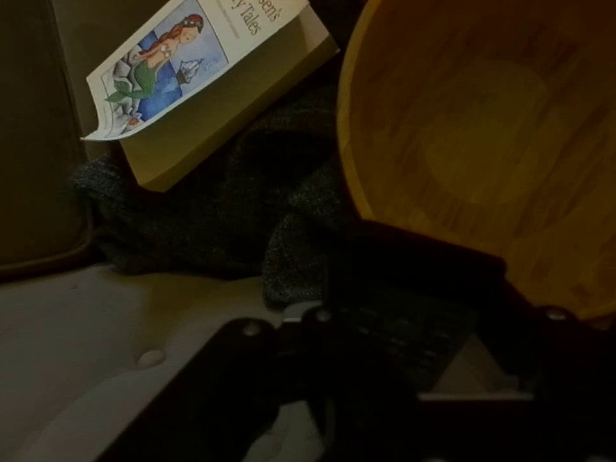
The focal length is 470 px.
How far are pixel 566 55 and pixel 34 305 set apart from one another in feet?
1.642

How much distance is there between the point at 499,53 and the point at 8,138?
17.60 inches

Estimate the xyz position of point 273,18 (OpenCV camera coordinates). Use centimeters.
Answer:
(-2.5, -15.2, 34.0)

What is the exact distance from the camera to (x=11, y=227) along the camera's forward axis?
0.454 m

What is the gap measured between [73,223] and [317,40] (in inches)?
11.64

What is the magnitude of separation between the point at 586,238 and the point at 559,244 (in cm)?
2.0

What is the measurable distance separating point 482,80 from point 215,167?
24.1 cm

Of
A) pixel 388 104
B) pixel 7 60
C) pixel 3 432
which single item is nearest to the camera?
pixel 3 432

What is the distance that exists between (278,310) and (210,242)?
4.04 inches

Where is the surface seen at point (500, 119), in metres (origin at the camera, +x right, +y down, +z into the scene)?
(0.169, -0.098, 0.408)

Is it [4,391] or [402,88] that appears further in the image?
[402,88]

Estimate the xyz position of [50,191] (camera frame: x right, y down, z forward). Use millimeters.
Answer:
(-246, -38, 461)

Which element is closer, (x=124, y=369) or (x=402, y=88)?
(x=124, y=369)

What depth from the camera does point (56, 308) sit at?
0.414 metres

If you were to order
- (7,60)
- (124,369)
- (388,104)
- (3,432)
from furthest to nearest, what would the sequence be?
(7,60) > (388,104) > (124,369) > (3,432)

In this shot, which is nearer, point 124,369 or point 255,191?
point 124,369

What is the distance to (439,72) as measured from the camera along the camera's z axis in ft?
1.297

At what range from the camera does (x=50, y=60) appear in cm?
45.5

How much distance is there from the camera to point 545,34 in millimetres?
379

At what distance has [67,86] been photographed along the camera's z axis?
0.460 meters

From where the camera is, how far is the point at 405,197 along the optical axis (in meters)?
0.388

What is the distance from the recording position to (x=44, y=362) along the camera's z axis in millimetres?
355

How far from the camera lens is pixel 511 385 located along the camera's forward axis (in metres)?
0.287
